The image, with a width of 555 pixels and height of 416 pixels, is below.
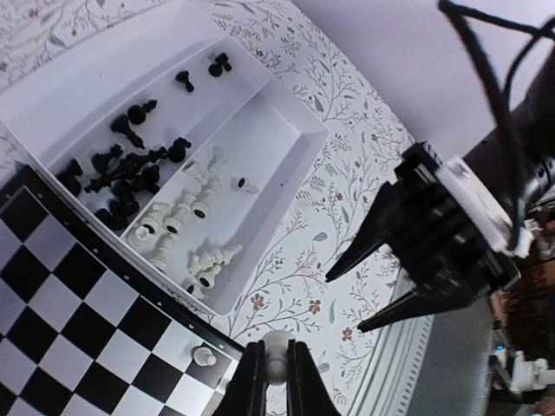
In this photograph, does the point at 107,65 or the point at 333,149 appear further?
the point at 333,149

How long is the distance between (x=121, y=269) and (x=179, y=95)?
193 mm

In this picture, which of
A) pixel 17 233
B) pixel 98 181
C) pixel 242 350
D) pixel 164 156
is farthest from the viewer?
pixel 164 156

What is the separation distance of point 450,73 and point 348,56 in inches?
9.04

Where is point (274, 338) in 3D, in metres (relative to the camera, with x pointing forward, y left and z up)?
(0.093, 0.000, -0.045)

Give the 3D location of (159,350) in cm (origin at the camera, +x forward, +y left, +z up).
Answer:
(19.7, 8.9, -11.3)

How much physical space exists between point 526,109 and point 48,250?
337 mm

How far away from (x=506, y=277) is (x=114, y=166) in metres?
0.297

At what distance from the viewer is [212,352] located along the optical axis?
220mm

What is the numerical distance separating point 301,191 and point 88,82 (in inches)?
10.58

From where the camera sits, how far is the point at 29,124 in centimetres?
19.4

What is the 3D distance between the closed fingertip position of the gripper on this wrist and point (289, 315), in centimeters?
20.9

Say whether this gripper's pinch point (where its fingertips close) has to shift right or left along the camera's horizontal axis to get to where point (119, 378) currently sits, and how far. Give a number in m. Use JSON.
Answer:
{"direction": "left", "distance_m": 0.115}

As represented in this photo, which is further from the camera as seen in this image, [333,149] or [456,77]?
[456,77]

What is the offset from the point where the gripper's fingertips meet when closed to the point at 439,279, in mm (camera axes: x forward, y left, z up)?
(45, -87, 11)

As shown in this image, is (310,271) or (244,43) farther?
(244,43)

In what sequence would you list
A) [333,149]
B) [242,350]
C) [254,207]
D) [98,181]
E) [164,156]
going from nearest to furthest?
[98,181] → [242,350] → [164,156] → [254,207] → [333,149]

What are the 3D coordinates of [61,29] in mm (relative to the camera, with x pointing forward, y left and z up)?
(232, 240, 196)

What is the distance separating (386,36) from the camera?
52.6 centimetres

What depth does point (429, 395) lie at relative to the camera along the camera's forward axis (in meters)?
0.385

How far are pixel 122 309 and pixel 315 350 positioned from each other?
0.674 ft

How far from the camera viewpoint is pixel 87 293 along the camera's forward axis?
0.592ft

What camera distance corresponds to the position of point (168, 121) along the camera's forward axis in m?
0.279

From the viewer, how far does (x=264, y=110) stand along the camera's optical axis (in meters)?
0.362

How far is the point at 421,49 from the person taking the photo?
1.673ft

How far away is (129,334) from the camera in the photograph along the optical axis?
189mm

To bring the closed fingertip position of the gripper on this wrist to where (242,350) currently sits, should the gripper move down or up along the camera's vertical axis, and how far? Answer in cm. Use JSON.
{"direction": "down", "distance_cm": 7.6}
